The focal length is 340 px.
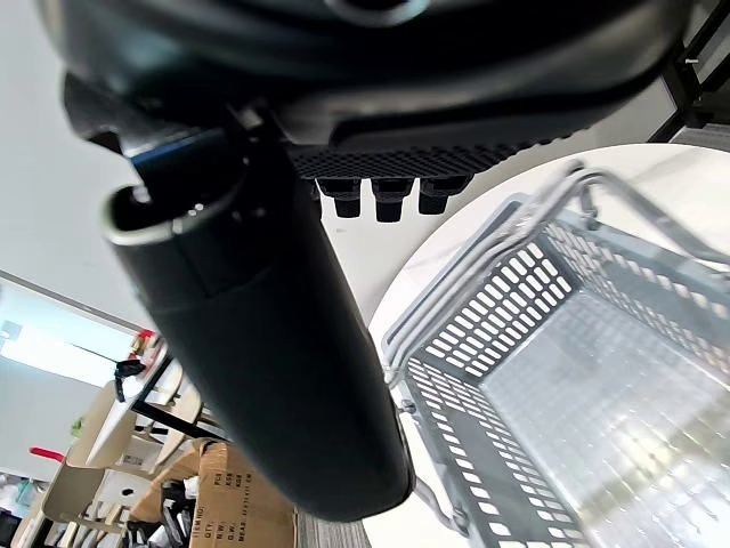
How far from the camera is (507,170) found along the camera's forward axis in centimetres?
77.0

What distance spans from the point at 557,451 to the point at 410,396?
202 millimetres

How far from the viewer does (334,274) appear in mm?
61

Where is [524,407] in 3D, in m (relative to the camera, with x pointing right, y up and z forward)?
(0.213, -0.166, 0.462)

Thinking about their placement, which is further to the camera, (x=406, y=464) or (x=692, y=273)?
(x=692, y=273)

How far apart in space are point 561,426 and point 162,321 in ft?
1.60

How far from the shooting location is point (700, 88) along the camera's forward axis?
0.79m

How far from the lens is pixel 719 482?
0.30 metres

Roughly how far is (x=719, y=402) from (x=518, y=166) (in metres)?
0.59

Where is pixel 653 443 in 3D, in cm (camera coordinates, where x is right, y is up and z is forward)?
(29.3, -16.3, 34.8)

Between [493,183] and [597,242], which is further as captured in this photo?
[493,183]

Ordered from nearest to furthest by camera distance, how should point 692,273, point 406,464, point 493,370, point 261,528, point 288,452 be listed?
point 288,452, point 406,464, point 692,273, point 493,370, point 261,528

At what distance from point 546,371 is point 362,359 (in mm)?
478

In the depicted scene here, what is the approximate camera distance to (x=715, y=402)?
12.80 inches

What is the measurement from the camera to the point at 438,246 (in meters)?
0.79

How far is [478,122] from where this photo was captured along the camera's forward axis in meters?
0.05

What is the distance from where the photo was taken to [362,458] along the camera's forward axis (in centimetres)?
6.8

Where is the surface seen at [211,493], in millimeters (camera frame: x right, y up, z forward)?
(-487, -667, 1088)

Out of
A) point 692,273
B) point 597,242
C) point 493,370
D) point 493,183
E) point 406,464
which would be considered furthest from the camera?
point 493,183

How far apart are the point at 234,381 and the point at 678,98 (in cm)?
115.2

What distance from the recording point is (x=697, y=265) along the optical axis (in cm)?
23.2

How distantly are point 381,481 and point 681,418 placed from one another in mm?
421

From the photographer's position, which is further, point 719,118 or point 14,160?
point 719,118
